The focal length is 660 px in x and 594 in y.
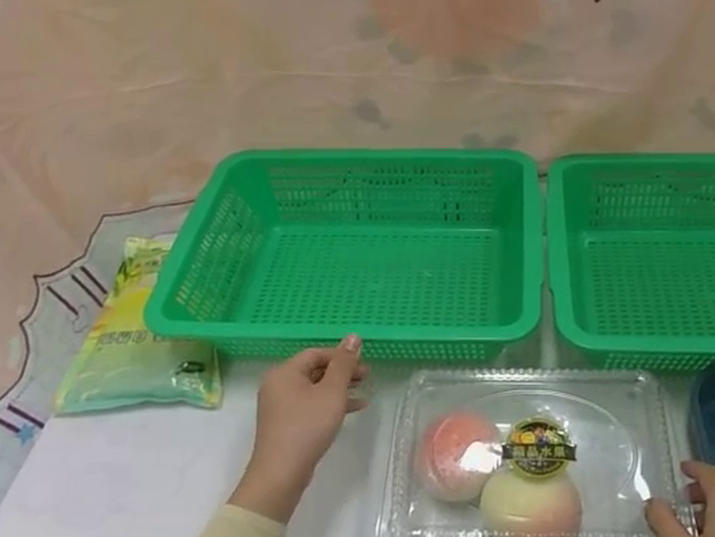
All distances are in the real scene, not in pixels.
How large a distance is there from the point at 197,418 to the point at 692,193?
1.823 ft

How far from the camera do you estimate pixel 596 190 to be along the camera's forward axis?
0.69m

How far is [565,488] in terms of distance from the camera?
1.577 ft

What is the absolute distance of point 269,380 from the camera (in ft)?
1.74

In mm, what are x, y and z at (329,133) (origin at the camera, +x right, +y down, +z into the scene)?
(-29, -161, 718)

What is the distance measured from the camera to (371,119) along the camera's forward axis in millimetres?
693

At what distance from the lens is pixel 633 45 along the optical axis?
541mm

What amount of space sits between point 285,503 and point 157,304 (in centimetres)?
23.7

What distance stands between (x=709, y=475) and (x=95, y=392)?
21.26 inches

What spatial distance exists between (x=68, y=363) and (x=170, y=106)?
0.30 meters

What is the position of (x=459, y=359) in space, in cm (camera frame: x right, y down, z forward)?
(9.9, 9.8, 63.6)

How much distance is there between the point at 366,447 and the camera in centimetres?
59.8

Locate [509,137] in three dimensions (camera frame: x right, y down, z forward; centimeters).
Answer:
(15.8, -15.1, 66.5)

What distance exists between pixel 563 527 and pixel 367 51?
478 millimetres

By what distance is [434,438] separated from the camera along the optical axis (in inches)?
20.46

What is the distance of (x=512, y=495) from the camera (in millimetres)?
478

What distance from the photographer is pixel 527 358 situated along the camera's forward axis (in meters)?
0.63
